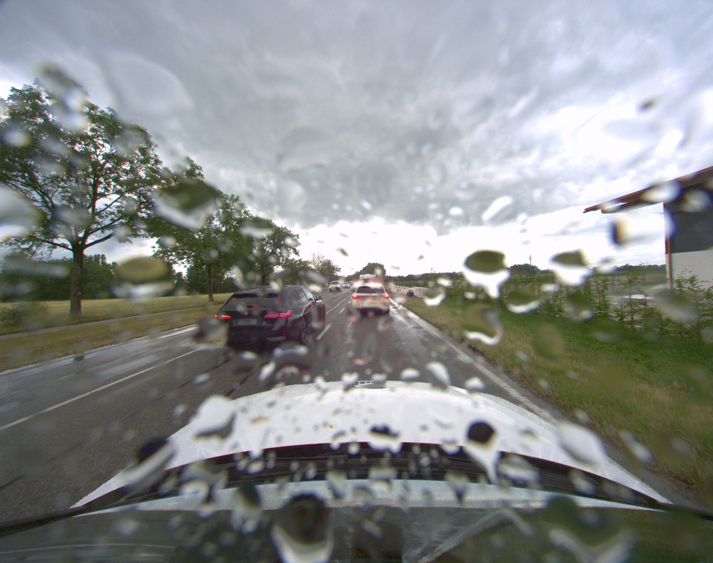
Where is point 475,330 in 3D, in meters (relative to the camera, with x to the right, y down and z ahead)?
(3.15, 1.38, 7.39)

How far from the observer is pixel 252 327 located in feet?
16.6

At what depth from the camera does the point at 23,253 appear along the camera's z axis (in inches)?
630

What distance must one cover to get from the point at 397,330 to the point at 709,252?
993 inches

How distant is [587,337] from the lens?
295 inches

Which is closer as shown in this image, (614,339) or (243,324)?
(243,324)

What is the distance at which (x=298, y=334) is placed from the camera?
20.2ft

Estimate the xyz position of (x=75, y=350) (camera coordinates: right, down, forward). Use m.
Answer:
(-8.09, 1.96, 7.54)

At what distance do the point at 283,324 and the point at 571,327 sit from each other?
30.2 feet

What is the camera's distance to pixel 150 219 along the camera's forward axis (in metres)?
15.4

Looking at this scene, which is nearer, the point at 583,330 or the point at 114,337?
the point at 583,330

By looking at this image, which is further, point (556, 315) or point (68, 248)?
point (68, 248)

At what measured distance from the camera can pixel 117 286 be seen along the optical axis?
79.8m

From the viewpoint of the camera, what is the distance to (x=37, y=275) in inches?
3097

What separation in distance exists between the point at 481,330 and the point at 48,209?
81.8 feet

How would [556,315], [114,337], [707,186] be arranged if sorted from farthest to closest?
[707,186] > [556,315] > [114,337]

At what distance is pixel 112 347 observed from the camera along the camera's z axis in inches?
307

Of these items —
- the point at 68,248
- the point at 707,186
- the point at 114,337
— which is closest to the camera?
the point at 114,337

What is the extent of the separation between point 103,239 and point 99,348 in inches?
510

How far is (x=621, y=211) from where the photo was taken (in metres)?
20.5

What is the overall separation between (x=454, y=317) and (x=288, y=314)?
24.9 feet

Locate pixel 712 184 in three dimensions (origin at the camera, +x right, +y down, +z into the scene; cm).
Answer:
(2367, -635, 1800)

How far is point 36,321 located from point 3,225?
20.3 feet
